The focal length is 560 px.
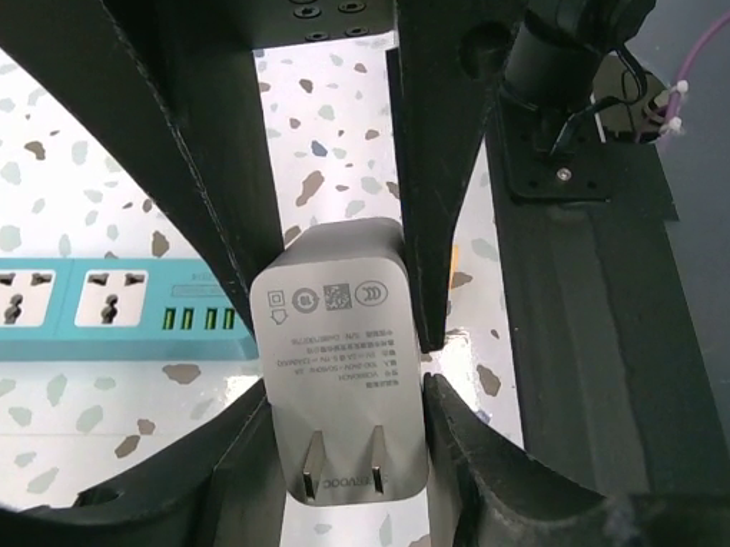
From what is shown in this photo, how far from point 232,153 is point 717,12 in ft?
1.744

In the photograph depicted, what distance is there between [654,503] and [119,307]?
0.304 meters

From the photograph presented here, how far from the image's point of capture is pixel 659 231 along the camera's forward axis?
360mm

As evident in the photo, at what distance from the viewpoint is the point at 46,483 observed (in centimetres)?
28.3

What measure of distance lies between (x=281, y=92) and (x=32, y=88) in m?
0.178

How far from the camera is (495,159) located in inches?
15.35

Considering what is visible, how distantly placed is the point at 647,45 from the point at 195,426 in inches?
17.59

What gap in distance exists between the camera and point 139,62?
0.080 meters

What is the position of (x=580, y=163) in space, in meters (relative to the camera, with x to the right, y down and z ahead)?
(0.149, -0.075, 0.380)

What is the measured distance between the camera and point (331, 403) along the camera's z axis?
0.376ft

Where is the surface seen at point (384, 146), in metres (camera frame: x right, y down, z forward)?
(0.014, -0.089, 0.395)

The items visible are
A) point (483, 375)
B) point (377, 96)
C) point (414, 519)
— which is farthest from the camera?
point (377, 96)

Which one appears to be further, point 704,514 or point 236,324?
point 236,324

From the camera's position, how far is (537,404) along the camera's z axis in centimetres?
30.5

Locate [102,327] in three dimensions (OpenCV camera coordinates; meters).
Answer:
(-0.136, 0.028, 0.292)

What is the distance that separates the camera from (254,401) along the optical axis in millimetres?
117

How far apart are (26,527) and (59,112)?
1.406ft

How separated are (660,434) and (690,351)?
5.7cm

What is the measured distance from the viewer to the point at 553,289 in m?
0.339

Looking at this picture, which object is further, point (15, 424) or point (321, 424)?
point (15, 424)

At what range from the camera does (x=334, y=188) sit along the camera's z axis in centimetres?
37.7

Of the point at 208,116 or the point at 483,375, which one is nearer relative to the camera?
the point at 208,116

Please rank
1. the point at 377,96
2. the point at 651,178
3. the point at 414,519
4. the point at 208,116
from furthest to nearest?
the point at 377,96, the point at 651,178, the point at 414,519, the point at 208,116
